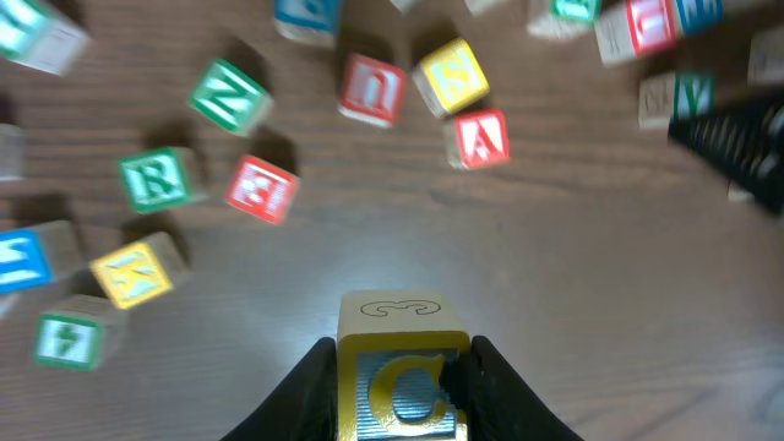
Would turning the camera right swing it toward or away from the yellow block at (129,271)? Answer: Away from.
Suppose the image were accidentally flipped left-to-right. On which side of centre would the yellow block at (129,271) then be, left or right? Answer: Right.
